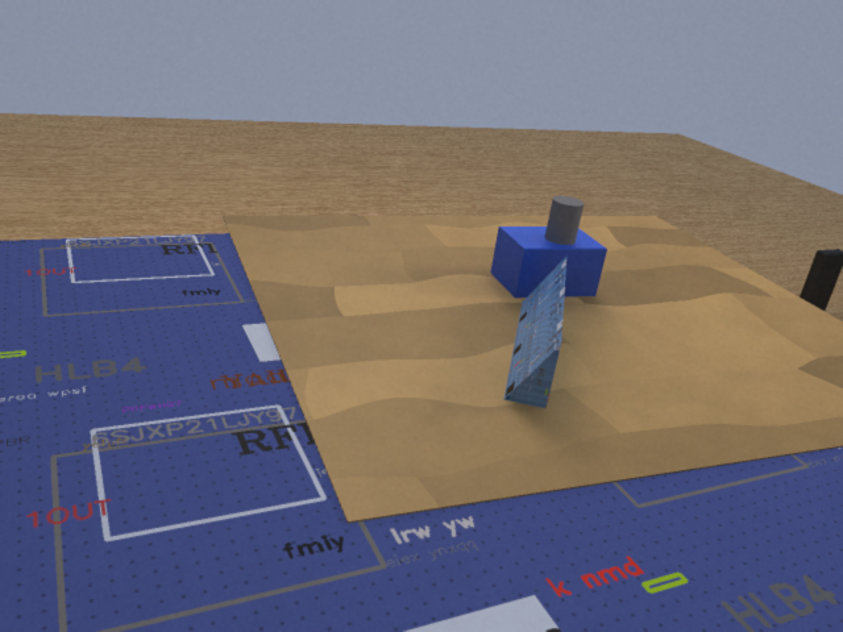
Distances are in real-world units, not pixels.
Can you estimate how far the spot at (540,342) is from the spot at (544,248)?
135 mm
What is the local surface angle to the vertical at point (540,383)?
0 degrees
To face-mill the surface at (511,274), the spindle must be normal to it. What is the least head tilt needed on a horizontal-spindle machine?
0 degrees
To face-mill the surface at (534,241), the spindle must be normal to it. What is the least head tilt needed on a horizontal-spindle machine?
90 degrees
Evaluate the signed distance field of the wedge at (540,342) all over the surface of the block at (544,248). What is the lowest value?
7 mm
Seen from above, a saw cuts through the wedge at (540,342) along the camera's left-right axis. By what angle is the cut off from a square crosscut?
8 degrees
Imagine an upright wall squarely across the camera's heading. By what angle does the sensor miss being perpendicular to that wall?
64 degrees
